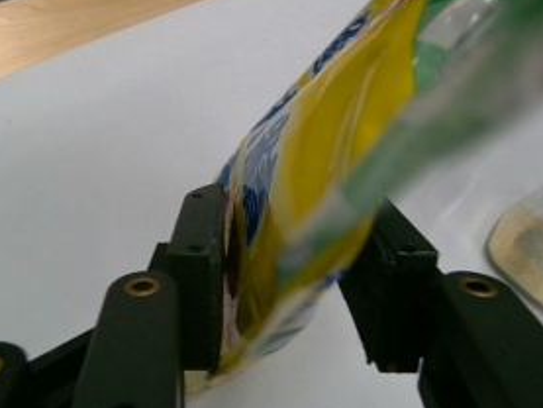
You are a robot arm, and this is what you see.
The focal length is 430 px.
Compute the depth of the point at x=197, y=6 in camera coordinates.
344 millimeters.
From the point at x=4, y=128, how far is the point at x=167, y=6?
187 millimeters.
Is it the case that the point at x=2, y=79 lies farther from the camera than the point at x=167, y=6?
Nope.
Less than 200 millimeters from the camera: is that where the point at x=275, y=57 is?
Nope.
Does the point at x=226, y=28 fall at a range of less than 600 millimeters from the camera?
Yep.
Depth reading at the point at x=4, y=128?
232 millimeters.
